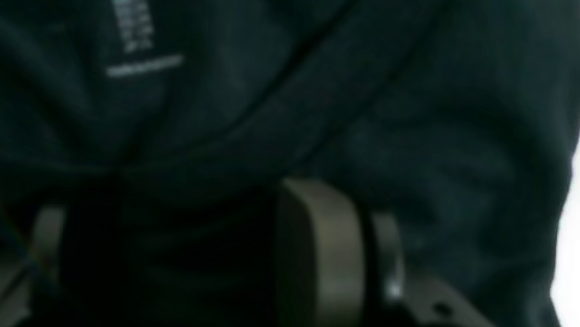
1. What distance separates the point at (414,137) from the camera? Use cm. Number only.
11.8
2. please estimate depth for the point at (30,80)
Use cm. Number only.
11.1
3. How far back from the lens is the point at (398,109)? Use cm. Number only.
11.8
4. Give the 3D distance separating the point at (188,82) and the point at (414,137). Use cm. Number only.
4.5
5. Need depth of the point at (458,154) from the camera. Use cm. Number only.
11.9
